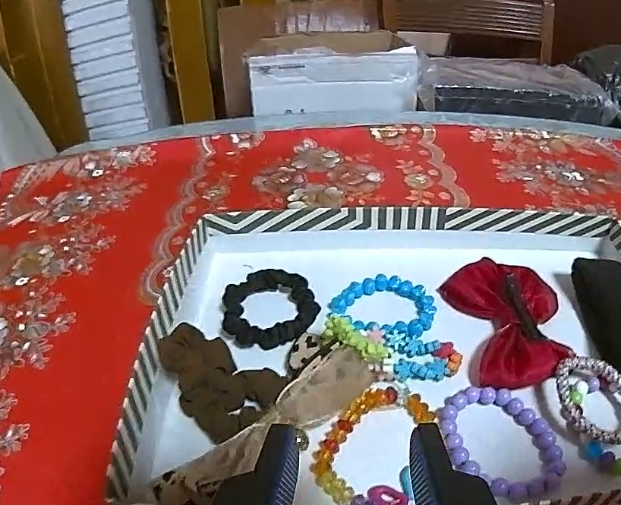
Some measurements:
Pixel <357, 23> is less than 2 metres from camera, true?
yes
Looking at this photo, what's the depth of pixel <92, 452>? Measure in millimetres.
~227 millimetres
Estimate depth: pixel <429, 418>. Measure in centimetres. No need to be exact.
~22 centimetres
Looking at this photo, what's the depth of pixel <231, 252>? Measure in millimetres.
~359 millimetres
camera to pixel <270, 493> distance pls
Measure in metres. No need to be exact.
~0.09 metres
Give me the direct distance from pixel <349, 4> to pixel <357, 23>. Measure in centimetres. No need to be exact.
~5 centimetres
